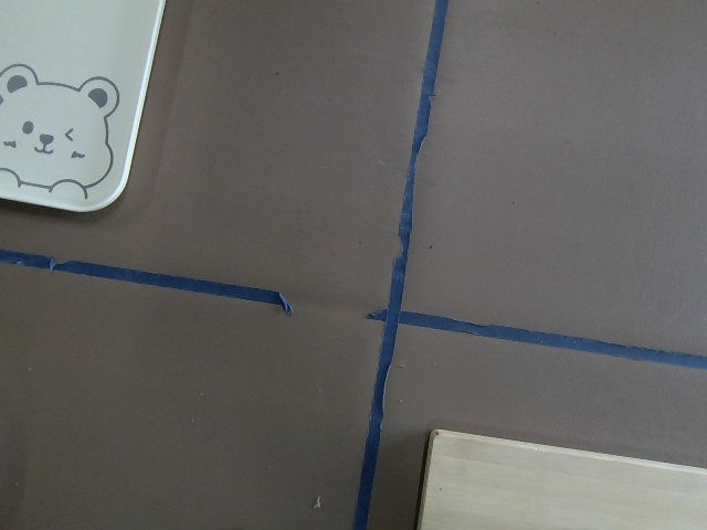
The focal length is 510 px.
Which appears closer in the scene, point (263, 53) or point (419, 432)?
point (419, 432)

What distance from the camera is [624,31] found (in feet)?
1.355

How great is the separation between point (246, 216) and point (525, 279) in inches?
8.81

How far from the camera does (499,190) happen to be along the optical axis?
40.4 cm

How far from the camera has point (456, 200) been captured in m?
0.403

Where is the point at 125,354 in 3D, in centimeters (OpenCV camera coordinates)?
(-17.8, 7.1, 39.7)

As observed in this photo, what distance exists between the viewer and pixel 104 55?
0.414 meters

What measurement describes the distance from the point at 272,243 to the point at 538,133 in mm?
229

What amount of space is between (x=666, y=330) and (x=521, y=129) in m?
0.192

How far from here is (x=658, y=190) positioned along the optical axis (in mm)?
402

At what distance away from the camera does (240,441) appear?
39.1cm

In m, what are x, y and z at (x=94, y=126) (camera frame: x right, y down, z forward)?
(-0.209, -0.110, 0.409)

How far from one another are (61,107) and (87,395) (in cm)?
23.1

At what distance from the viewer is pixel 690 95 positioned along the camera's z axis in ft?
1.338

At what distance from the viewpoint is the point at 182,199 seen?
1.331 feet

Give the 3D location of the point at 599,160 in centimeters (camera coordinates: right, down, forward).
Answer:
(19.4, -8.2, 40.5)

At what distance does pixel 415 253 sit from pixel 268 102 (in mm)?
169

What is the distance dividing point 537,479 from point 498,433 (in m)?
0.041

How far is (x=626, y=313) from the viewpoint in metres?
0.395
